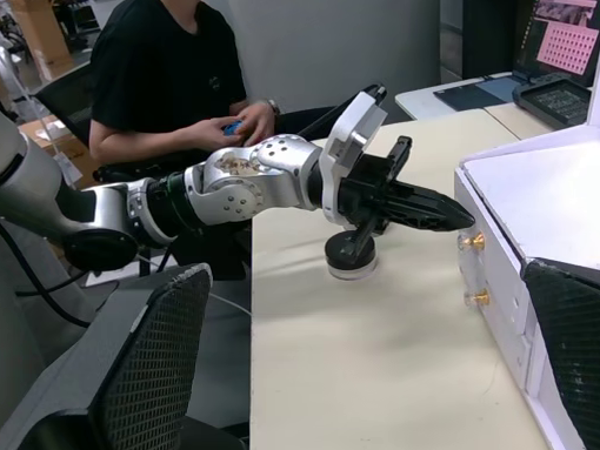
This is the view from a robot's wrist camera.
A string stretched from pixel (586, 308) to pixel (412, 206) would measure 288mm.
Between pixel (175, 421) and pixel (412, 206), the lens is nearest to pixel (175, 421).
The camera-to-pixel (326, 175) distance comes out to 365mm.
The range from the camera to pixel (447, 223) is 355mm.
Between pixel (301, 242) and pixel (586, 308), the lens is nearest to pixel (586, 308).
